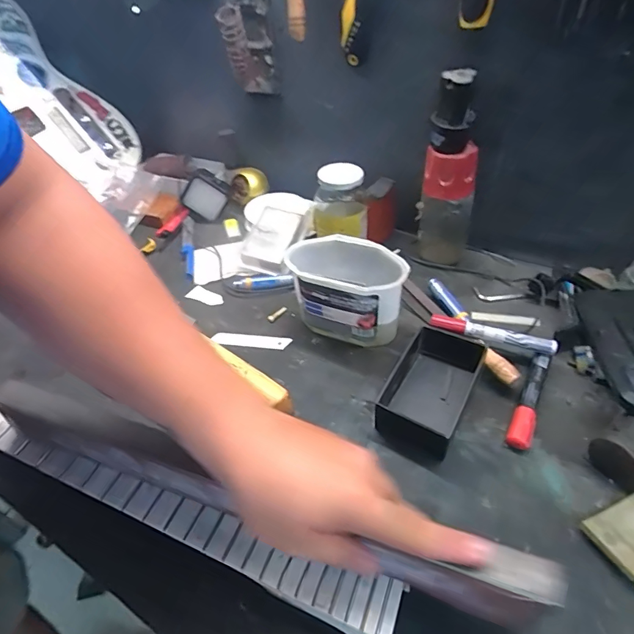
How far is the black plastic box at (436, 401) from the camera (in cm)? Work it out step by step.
Edges: (451, 333), (402, 451)
Actual span across the view ≈ 13.3 cm
Span in pixels = √((451 − 402)² + (451 − 333)²) = 128 px
Focal length ≈ 430 px
Depth = focal length × actual span ÷ span in pixels = 430 × 13.3 ÷ 128 = 44.7 cm
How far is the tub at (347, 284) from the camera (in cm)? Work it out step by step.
Edges: (285, 266), (410, 266)
Actual span across the view ≈ 15.2 cm
Span in pixels = 410 − 285 = 125 px
Depth = focal length × actual span ÷ span in pixels = 430 × 15.2 ÷ 125 = 52.3 cm
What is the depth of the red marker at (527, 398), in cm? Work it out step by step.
Edges: (541, 354), (515, 450)
Actual span across the view ≈ 10.3 cm
Span in pixels = √((541 − 515)² + (450 − 354)²) = 99 px
Depth = focal length × actual span ÷ span in pixels = 430 × 10.3 ÷ 99 = 44.7 cm
